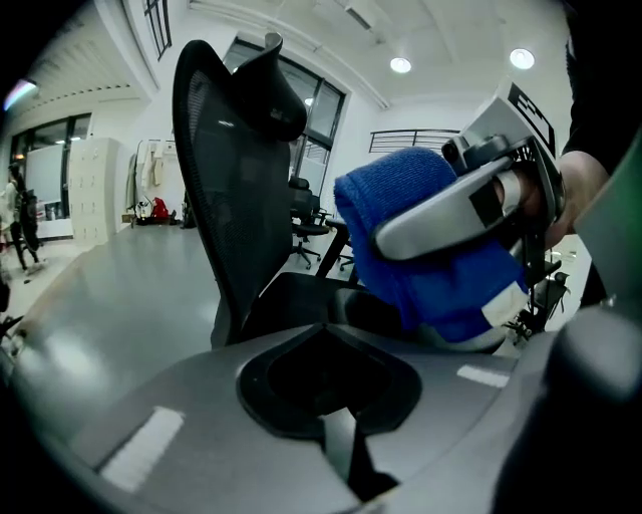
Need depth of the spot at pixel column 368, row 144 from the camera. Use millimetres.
4360 mm.
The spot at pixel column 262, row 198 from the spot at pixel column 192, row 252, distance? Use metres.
1.923 m.
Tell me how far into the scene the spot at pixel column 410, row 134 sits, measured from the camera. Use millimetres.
3296 mm.
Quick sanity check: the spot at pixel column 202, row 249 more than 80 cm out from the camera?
Yes.
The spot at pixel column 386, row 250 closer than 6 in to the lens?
Yes.
